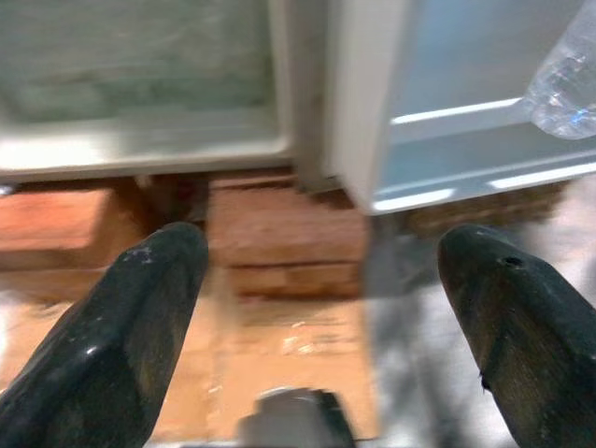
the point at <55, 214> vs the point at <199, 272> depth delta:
42.8 cm
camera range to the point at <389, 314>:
64.4 cm
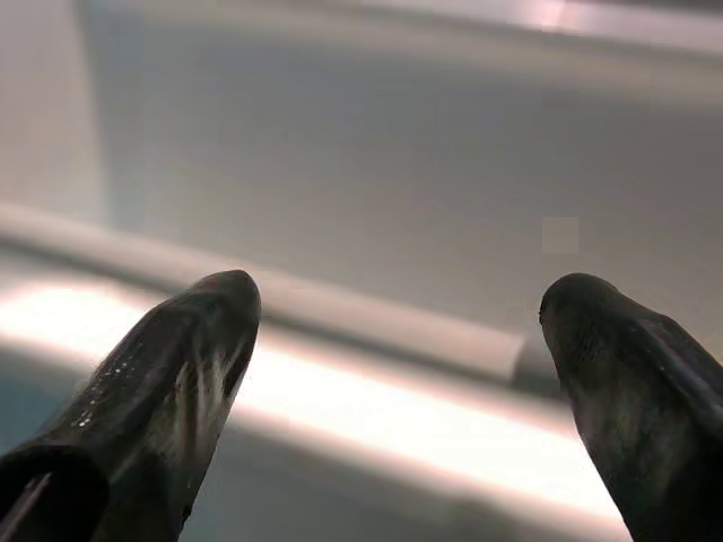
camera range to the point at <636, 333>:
7.1 cm
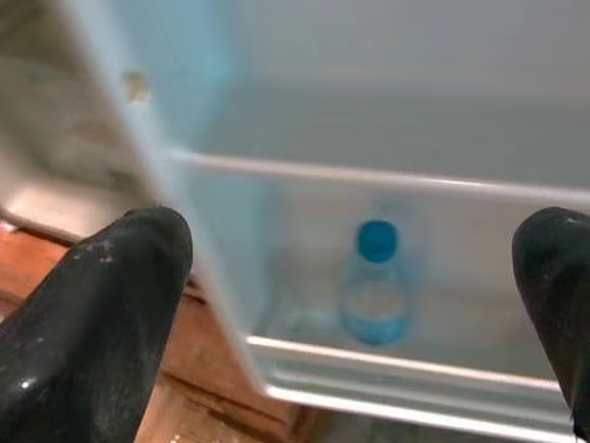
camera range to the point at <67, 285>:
7.0 cm
